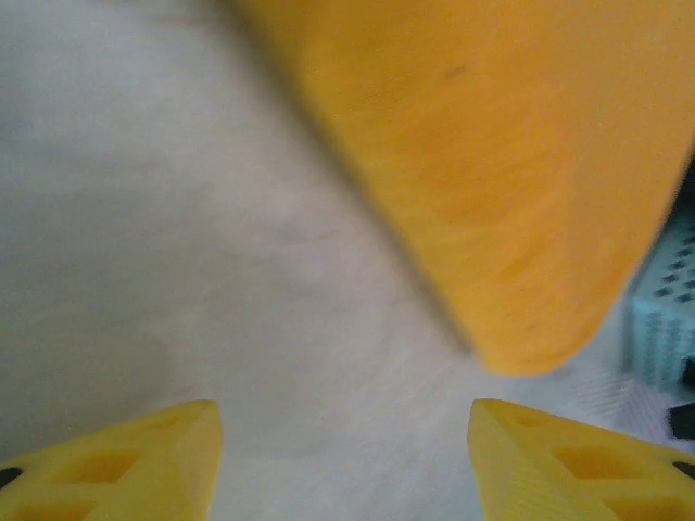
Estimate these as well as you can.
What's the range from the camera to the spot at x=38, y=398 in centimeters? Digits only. 8.0
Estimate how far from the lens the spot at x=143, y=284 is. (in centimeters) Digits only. 8.7
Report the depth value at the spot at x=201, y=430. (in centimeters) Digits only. 8.1
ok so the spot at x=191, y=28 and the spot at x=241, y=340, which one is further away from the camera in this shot spot at x=241, y=340
